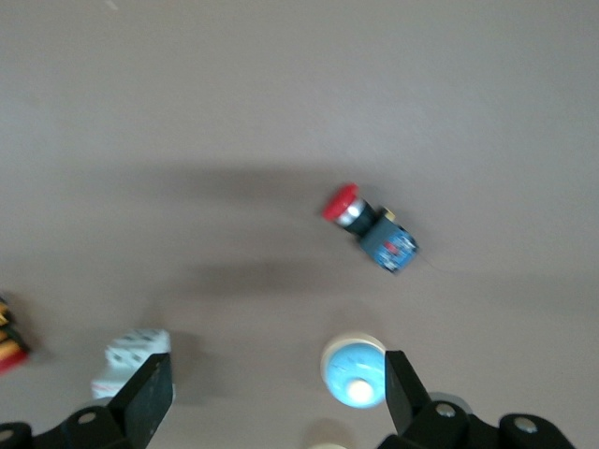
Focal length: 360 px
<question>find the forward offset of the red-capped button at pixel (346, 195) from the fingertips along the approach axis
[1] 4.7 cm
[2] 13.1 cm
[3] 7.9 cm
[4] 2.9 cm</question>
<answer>[2]</answer>
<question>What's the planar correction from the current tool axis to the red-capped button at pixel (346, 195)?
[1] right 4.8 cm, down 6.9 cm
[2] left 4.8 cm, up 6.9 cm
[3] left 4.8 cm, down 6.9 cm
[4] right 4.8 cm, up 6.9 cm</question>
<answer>[4]</answer>
